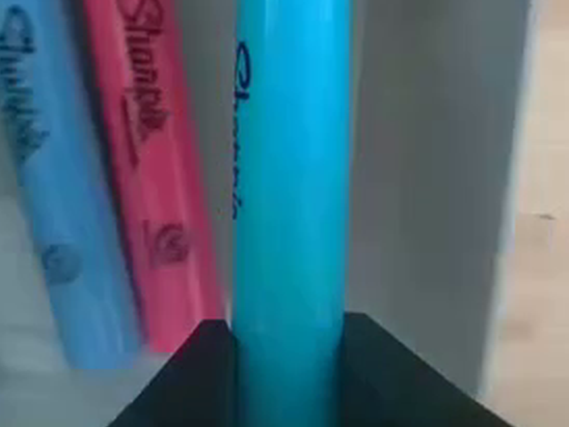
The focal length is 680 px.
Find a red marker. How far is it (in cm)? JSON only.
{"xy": [144, 104], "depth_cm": 13.0}
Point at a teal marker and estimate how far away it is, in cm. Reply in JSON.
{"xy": [293, 166], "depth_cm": 9.1}
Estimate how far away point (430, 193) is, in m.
0.128
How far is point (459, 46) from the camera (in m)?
0.117
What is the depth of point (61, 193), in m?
0.132
